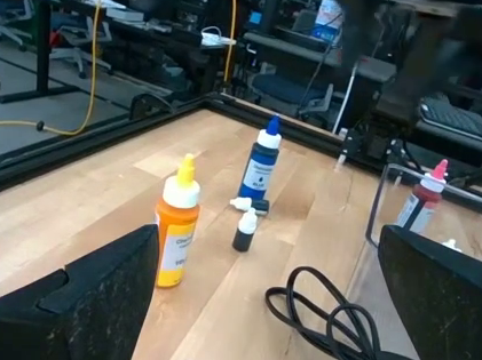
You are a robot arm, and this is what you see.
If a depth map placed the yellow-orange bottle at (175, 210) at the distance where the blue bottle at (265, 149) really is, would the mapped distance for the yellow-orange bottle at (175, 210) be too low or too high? too high
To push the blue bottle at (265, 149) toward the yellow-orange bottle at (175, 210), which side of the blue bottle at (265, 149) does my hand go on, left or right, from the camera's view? right
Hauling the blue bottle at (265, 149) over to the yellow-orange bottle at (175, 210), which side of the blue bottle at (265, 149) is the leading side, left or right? left
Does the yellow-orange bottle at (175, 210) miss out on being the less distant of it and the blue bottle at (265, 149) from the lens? no
